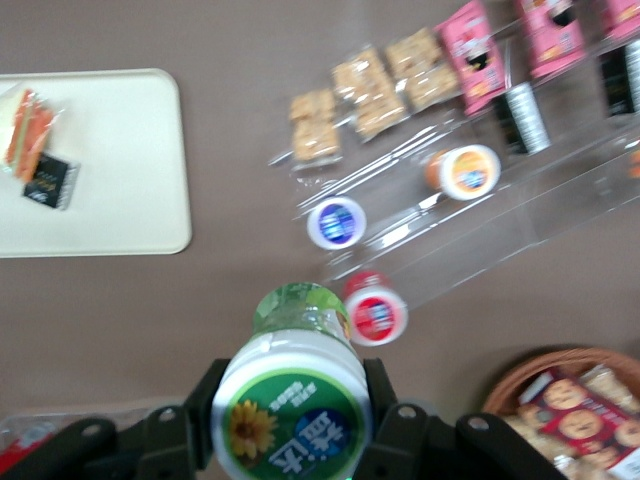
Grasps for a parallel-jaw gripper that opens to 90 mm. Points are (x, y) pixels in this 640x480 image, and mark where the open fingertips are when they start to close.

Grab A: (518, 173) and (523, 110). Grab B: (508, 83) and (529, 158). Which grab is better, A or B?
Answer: B

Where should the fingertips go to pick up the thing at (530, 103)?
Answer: [[502, 85], [531, 156]]

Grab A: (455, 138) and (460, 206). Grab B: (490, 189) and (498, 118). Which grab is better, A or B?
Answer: A

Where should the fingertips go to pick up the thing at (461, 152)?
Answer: [[457, 207], [463, 137]]

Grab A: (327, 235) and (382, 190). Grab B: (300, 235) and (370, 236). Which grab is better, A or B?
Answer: B

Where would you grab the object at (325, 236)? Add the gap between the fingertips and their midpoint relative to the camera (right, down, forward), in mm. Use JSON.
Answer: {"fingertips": [[301, 220], [370, 219]], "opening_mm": 78, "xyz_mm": [13, -23, 438]}

